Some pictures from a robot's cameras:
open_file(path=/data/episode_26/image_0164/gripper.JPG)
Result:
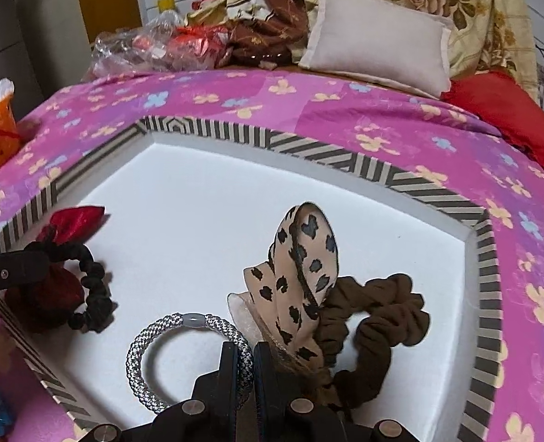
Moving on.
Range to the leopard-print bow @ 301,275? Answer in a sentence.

By my estimate, the leopard-print bow @ 301,275 is 11.3 centimetres from the camera.

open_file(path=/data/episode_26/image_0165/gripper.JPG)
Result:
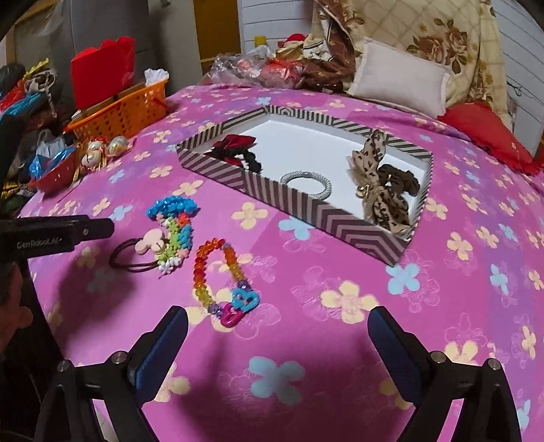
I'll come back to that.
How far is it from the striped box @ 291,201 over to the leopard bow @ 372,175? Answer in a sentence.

The distance from the striped box @ 291,201 to the leopard bow @ 372,175 is 11.2 centimetres.

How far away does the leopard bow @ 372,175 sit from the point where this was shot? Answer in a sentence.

The range from the camera to the leopard bow @ 372,175 is 25.2 centimetres.

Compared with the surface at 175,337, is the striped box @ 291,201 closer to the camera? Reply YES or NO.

NO

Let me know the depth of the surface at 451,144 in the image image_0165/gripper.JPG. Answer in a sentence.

The distance from the camera to the surface at 451,144 in the image image_0165/gripper.JPG is 41.7 centimetres.

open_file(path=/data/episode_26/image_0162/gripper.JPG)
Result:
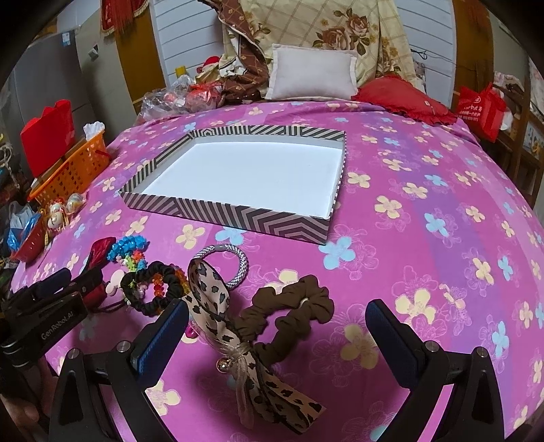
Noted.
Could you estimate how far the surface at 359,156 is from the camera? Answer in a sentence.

The camera sees the surface at 359,156 at a depth of 31.9 centimetres.

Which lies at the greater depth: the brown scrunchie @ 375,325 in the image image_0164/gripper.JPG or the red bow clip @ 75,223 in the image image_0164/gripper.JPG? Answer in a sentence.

Comparing how far the brown scrunchie @ 375,325 in the image image_0164/gripper.JPG and the red bow clip @ 75,223 in the image image_0164/gripper.JPG are from the camera, the farther is the red bow clip.

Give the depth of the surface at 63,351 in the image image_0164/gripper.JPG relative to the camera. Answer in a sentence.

The camera sees the surface at 63,351 in the image image_0164/gripper.JPG at a depth of 12.1 centimetres.

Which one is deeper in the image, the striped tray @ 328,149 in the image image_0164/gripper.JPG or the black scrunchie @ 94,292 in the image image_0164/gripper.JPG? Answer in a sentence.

Out of the black scrunchie @ 94,292 in the image image_0164/gripper.JPG and the striped tray @ 328,149 in the image image_0164/gripper.JPG, the one further from the camera is the striped tray.

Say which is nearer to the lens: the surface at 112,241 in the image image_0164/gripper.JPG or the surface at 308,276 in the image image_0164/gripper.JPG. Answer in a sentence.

Between the surface at 112,241 in the image image_0164/gripper.JPG and the surface at 308,276 in the image image_0164/gripper.JPG, the lens is nearest to the surface at 308,276 in the image image_0164/gripper.JPG.

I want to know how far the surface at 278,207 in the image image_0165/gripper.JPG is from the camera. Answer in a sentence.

From where the picture was taken, the surface at 278,207 in the image image_0165/gripper.JPG is about 24.0 centimetres away.

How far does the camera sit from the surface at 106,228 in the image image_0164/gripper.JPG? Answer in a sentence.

From where the picture was taken, the surface at 106,228 in the image image_0164/gripper.JPG is about 19.7 centimetres away.

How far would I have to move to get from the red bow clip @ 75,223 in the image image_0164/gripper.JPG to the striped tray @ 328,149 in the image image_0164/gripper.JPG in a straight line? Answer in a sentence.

The estimated distance from the striped tray @ 328,149 in the image image_0164/gripper.JPG to the red bow clip @ 75,223 in the image image_0164/gripper.JPG is 20.0 centimetres.

